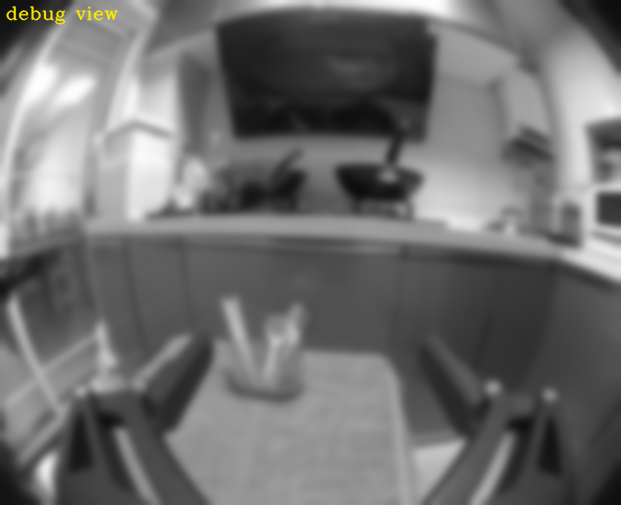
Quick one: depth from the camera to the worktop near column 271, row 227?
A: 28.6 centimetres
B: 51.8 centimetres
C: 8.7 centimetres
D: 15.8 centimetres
B
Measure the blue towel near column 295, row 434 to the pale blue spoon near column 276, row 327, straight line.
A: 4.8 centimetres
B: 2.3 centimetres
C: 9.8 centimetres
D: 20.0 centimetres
D
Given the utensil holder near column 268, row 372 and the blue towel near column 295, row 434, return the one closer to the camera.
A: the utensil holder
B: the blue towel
B
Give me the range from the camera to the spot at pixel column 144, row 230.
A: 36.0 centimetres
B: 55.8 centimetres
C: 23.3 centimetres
B
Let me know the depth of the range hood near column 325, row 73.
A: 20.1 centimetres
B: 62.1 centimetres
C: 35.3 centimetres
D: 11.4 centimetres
B
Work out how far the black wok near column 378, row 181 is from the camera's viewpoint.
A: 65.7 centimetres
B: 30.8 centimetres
A
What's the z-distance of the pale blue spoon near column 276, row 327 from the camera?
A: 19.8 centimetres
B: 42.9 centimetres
B
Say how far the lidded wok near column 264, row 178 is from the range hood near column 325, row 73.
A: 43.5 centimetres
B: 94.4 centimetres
A
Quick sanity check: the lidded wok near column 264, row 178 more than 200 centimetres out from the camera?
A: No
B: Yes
A
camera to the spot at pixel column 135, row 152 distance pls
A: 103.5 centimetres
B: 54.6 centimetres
B
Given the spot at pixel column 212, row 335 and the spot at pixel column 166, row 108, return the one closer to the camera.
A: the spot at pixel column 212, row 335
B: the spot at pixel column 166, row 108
A
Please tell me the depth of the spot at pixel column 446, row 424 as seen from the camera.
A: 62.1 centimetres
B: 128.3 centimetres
A
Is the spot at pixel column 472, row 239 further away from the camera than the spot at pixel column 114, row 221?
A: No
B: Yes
A
